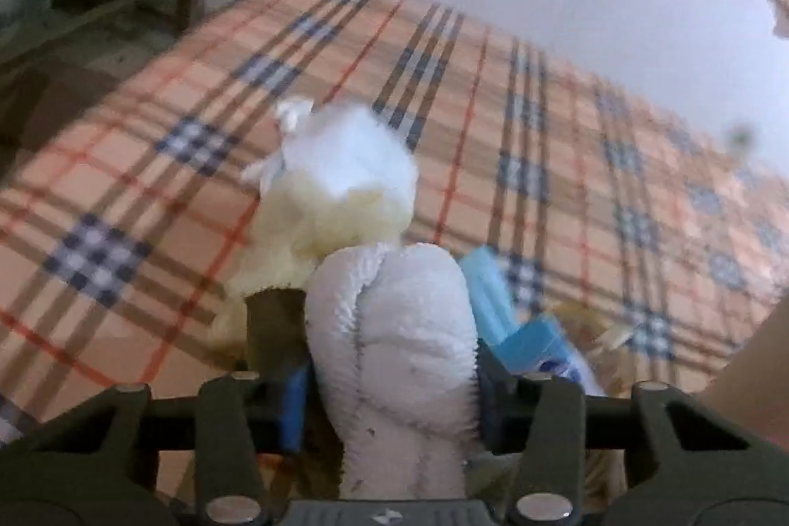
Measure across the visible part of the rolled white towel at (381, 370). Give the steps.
True span ≈ 3.9 cm
Endpoints: (315, 370), (475, 370)
Apparent span = 475 − 315 = 160 px
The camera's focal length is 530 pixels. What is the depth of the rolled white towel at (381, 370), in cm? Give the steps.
Depth = focal length × true span / apparent span = 530 × 3.9 / 160 = 12.9 cm
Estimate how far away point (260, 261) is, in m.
0.209
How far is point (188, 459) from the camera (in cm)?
17.5
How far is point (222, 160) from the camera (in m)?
0.283
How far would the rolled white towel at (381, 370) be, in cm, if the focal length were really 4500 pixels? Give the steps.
Depth = focal length × true span / apparent span = 4500 × 3.9 / 160 = 109.7 cm
